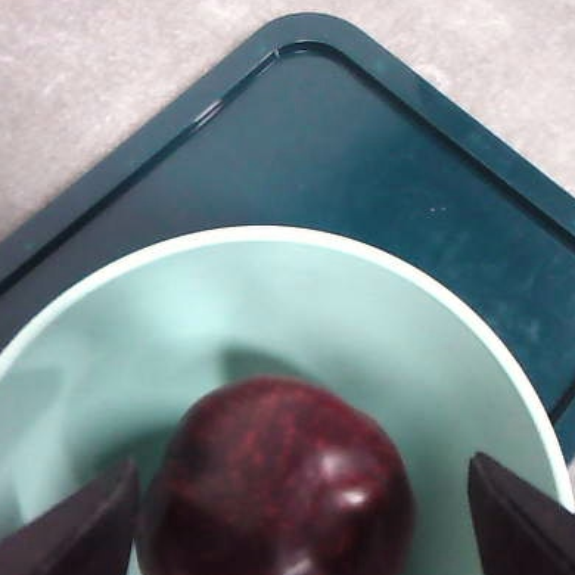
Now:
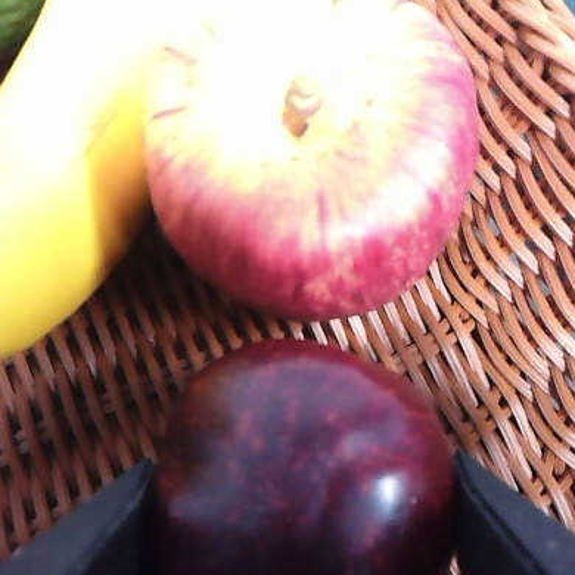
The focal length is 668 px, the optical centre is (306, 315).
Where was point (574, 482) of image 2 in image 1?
out of view
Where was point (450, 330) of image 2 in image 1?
out of view
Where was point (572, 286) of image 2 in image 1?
out of view
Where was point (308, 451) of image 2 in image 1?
moved
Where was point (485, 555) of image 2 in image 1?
on the gripper
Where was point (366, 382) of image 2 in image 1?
moved
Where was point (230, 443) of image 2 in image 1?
moved
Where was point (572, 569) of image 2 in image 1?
on the gripper
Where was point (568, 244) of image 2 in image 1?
out of view
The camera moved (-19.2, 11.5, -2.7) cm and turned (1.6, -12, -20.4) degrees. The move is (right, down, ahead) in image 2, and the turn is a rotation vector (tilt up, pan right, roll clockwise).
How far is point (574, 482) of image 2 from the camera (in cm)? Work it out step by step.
Match in image 1: out of view, so can't triangulate
Depth ≈ 16.3 cm
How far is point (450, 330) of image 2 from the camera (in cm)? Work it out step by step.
Match in image 1: out of view, so can't triangulate
Depth ≈ 17.6 cm
